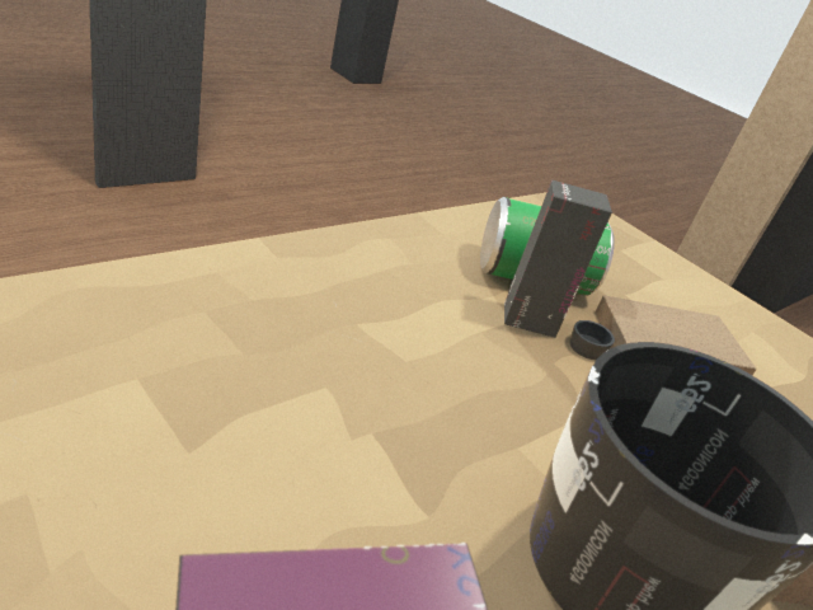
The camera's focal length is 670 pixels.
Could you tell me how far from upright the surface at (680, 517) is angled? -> about 1 degree
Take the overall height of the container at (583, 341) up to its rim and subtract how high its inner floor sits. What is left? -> about 0.5 inches
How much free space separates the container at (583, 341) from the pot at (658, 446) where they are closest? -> about 5.4 inches
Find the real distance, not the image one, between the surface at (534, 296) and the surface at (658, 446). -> about 7.0 inches
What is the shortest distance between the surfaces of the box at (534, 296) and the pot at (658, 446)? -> about 6.1 inches
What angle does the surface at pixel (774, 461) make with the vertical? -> about 3 degrees
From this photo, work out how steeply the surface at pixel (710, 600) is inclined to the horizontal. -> about 86 degrees
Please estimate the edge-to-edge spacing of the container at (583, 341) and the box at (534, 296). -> about 0.4 inches
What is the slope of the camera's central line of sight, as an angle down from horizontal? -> about 33 degrees
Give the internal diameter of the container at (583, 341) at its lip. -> about 1.2 inches
